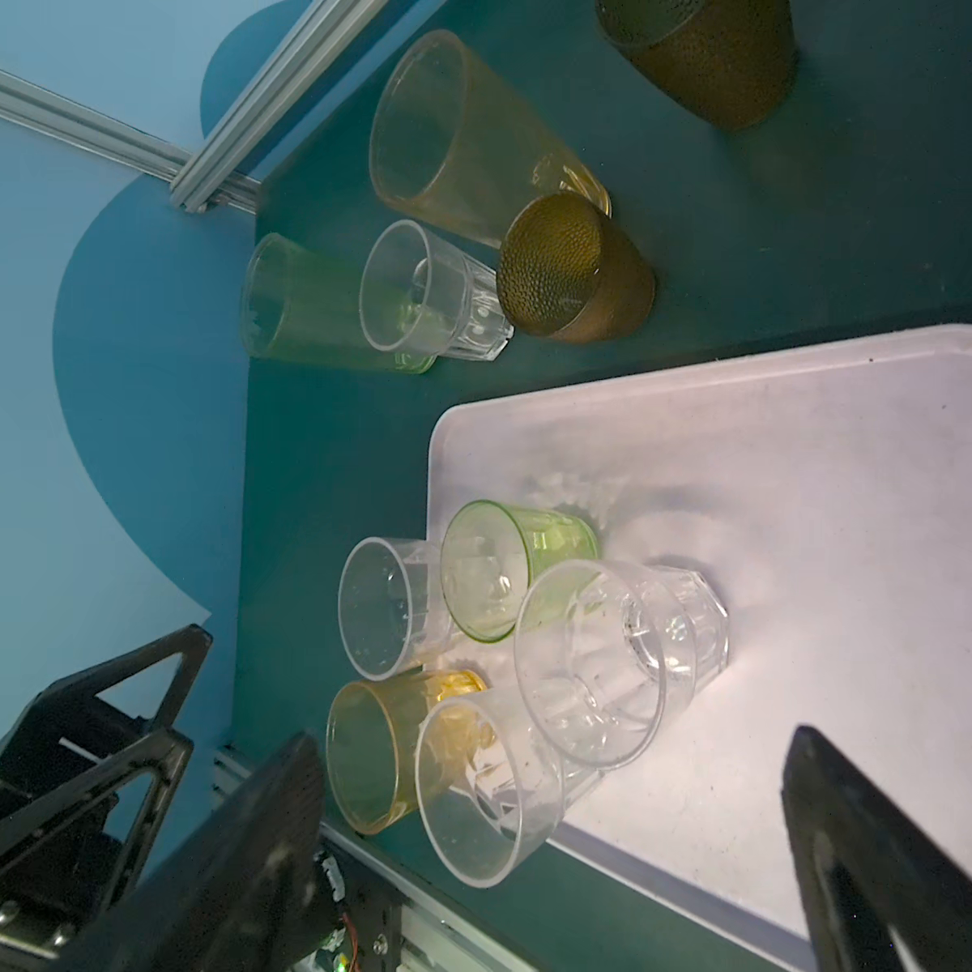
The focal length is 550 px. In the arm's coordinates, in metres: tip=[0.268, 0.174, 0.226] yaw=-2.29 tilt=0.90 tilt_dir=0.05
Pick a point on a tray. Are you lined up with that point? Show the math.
Tray: at (850, 477)
Going straight down, the gripper lands at: (845, 630)
Gap right in the picture ≈ 0.007 m
Gap up in the picture ≈ 0.067 m
Picture right, in the arm's axes = (cos(yaw), sin(yaw)) = (cos(-2.29), sin(-2.29)) = (-0.659, -0.752)
Picture up, in the arm's axes = (-sin(yaw), cos(yaw)) = (0.752, -0.659)
Move = gap right × picture right + gap up × picture up = 0.007 × (-0.659, -0.752) + 0.067 × (0.752, -0.659) = (0.046, -0.049) m
New position = tip + move = (0.268, 0.174) + (0.046, -0.049) = (0.314, 0.125) m
Length of the move = √(0.046² + (-0.049)²) = 0.067 m
Lined up (within 0.02 m)? 0.067 ≥ 0.02, so no
